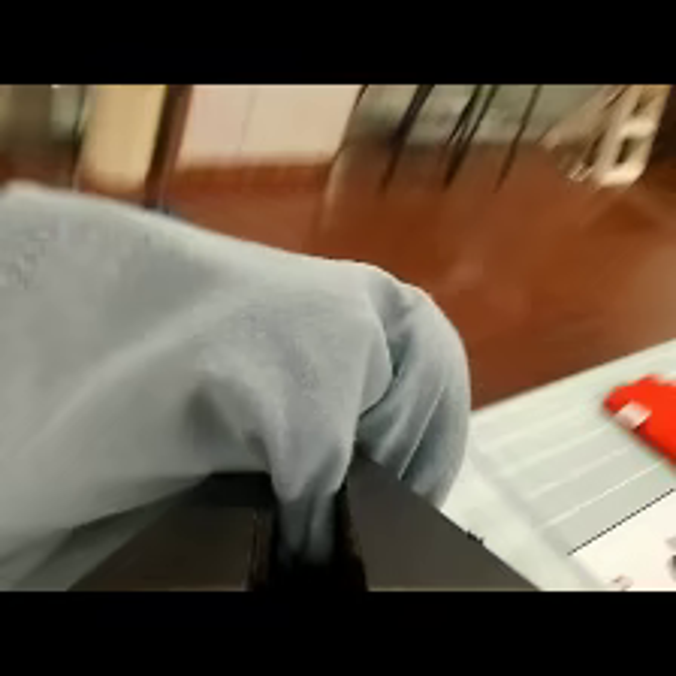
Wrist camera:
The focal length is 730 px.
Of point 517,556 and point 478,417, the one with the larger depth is point 478,417.
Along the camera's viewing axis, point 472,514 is 95 cm out.
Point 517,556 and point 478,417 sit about 26 cm from each other.
